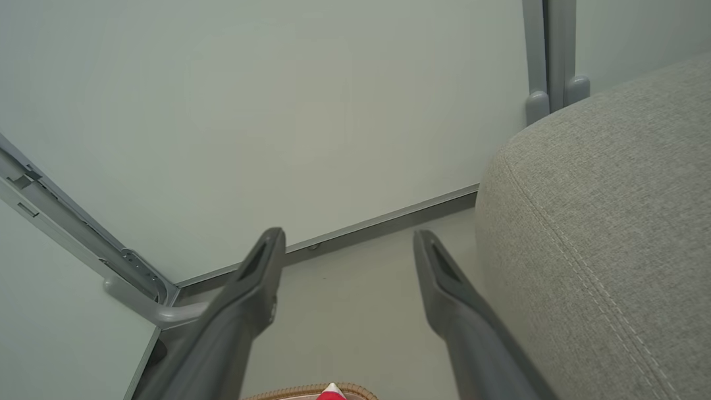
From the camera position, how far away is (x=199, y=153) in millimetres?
620

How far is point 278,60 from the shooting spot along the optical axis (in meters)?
0.531

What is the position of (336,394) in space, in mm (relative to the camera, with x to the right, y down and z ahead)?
(-23, 240, 384)

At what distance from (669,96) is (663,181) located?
0.364 feet

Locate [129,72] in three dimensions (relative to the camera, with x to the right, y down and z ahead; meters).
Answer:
(-0.381, -0.216, 0.518)

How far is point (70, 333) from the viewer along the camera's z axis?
21.52 inches

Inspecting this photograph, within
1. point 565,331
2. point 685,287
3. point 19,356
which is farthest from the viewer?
point 19,356

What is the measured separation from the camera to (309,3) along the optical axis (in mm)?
487

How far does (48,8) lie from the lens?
44.7 centimetres

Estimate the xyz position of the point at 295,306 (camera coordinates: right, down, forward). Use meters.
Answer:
(-0.139, 0.250, 0.732)

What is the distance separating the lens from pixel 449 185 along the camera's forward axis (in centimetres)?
70.1

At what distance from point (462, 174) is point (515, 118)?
0.143 m

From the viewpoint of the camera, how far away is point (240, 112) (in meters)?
0.578

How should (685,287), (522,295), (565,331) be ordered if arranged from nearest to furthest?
1. (685,287)
2. (565,331)
3. (522,295)

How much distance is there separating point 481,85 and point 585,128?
0.308m

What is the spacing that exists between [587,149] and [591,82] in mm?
407

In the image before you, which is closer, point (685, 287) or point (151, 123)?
point (685, 287)

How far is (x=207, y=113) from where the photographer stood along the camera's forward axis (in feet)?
1.881

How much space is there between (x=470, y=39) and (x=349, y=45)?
7.68 inches

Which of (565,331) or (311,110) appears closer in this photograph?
(565,331)

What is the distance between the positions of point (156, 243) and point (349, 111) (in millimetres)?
568

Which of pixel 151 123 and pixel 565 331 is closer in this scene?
pixel 565 331

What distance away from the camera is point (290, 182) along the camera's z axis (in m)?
0.672
